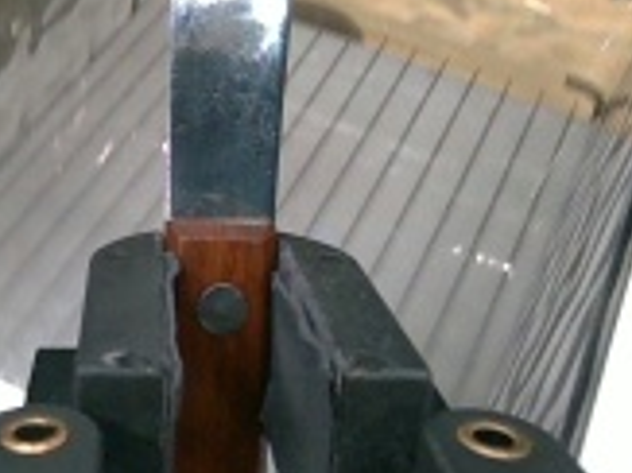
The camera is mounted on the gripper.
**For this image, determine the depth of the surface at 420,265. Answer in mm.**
It's roughly 238 millimeters from the lens.

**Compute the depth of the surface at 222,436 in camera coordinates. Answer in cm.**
9.2 centimeters, roughly.

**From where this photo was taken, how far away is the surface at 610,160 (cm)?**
About 21.4 centimeters from the camera.

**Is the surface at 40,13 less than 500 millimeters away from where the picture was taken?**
yep

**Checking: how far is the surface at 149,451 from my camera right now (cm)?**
Close to 7.0 centimeters.

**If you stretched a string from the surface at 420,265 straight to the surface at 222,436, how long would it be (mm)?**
It comes to 151 millimeters.

